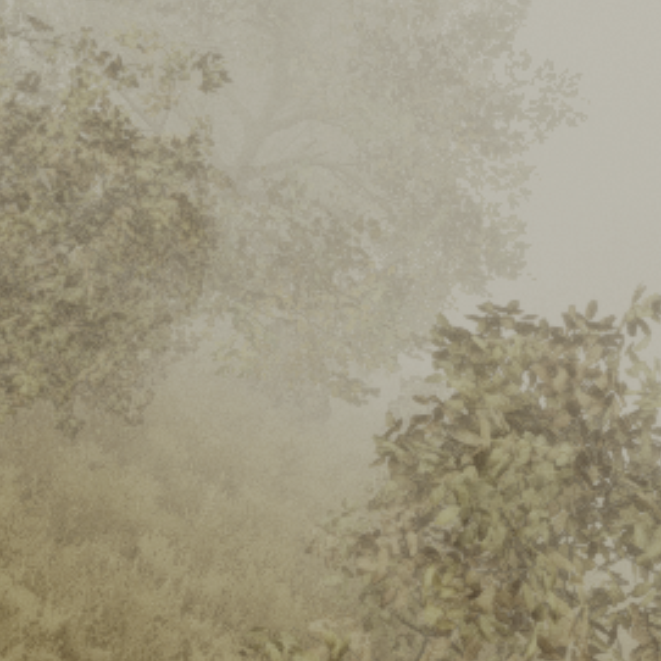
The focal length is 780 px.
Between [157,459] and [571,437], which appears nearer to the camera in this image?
[571,437]

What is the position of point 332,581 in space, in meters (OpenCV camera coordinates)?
(0.04, 2.07, 7.01)

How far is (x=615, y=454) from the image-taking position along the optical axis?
5.84 meters

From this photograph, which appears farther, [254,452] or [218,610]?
[254,452]

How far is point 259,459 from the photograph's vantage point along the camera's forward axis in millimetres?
11459

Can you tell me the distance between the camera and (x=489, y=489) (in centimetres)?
481

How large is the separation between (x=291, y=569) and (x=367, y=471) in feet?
23.6

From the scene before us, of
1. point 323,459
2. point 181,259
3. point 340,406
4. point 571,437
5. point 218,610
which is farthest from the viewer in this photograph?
point 340,406

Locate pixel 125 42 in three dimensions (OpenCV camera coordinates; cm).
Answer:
(-168, -238, 623)

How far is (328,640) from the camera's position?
498cm

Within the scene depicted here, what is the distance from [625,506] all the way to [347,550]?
8.49 feet

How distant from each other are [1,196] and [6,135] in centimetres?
55

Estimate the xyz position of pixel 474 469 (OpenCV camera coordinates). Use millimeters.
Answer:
(850, 778, 4672)

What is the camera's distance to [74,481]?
23.5 feet

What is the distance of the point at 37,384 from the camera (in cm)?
683

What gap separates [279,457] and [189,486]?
11.0 ft

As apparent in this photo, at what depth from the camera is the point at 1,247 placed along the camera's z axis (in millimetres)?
6983

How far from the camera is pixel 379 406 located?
29304 millimetres

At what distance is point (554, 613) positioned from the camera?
4391mm

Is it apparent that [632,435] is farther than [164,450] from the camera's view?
No

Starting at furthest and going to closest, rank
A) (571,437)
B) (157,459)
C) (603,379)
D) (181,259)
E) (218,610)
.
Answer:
(157,459) > (181,259) > (218,610) > (571,437) > (603,379)

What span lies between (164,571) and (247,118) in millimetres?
11698
